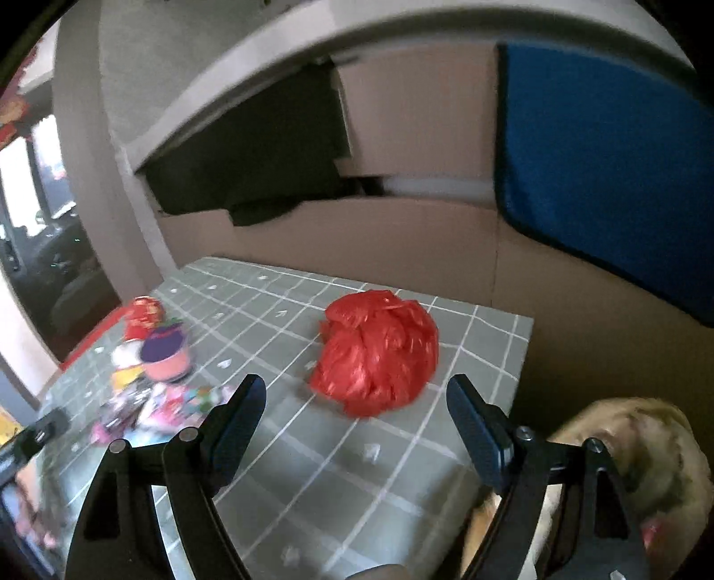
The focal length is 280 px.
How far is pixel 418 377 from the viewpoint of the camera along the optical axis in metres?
0.198

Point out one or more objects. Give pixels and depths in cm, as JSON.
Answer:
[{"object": "red crumpled bag", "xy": [376, 350], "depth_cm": 19.1}]

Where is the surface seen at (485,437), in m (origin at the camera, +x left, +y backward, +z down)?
(-0.040, -0.071, 0.042)

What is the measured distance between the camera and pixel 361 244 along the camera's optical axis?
33.1cm

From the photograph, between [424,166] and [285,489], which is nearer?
[285,489]

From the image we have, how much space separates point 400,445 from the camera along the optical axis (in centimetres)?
18.0

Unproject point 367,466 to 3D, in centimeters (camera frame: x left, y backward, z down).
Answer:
(-0.9, -17.0, 11.6)

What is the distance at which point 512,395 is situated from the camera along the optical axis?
199 mm

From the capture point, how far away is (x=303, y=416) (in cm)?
21.3

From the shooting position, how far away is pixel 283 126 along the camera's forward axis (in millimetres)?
263

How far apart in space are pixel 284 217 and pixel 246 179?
0.083m

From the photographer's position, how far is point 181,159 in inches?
16.21

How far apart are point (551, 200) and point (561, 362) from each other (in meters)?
0.198

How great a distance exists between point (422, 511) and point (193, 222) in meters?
0.674

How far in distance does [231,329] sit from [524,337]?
1.121 feet

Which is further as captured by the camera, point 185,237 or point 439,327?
point 185,237

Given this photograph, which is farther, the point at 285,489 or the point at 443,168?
the point at 443,168

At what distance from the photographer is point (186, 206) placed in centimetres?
50.8
